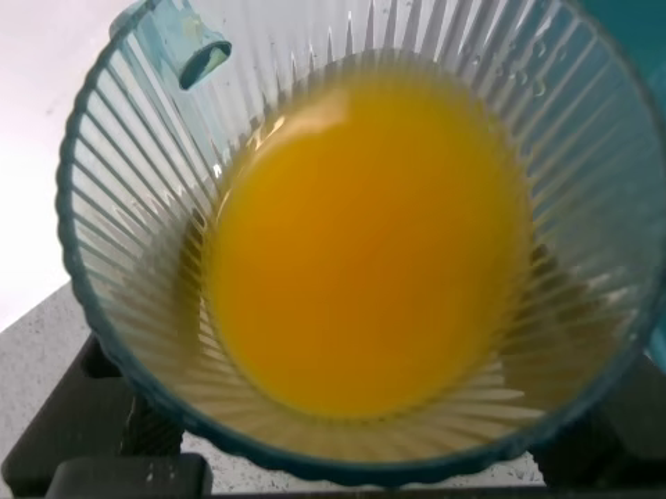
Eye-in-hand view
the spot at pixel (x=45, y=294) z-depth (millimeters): 412
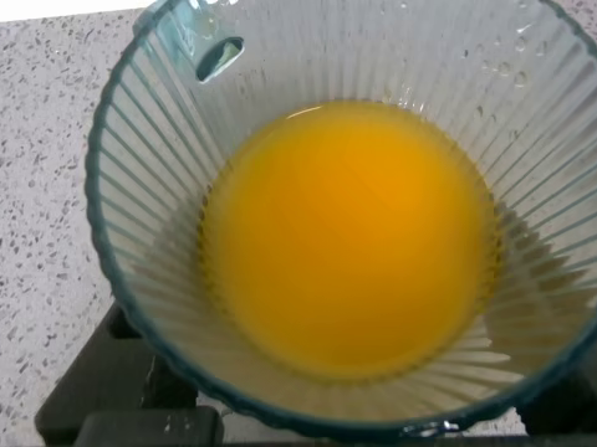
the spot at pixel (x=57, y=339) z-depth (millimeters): 160
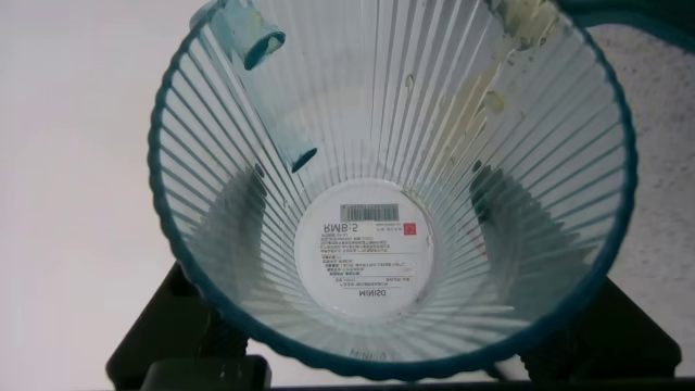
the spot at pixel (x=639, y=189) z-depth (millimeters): 255
